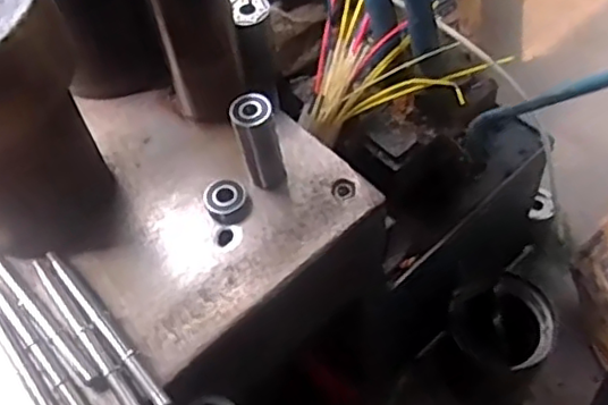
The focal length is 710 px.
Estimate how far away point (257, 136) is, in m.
0.551
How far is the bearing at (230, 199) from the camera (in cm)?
58.2
